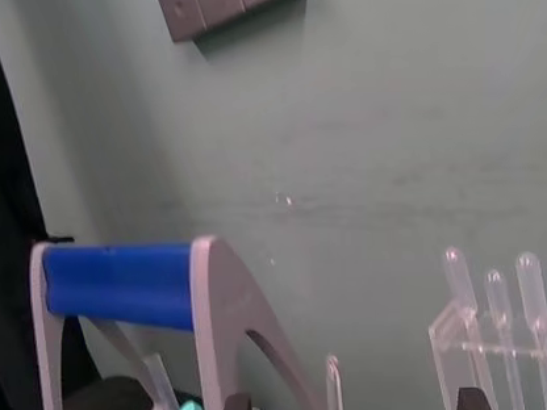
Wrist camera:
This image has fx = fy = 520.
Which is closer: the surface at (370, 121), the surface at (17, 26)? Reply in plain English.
I'd say the surface at (370, 121).

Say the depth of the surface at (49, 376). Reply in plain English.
Depth: 22.8 inches.

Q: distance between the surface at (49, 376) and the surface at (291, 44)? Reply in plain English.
Roughly 20.7 inches.

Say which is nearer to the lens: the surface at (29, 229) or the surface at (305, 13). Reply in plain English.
The surface at (305, 13), I think.

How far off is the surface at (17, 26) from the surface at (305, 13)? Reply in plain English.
Somewhere around 32.0 inches.

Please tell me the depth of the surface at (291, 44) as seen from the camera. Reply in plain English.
The depth is 29.6 inches.

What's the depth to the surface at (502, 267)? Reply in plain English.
Looks like 25.4 inches.

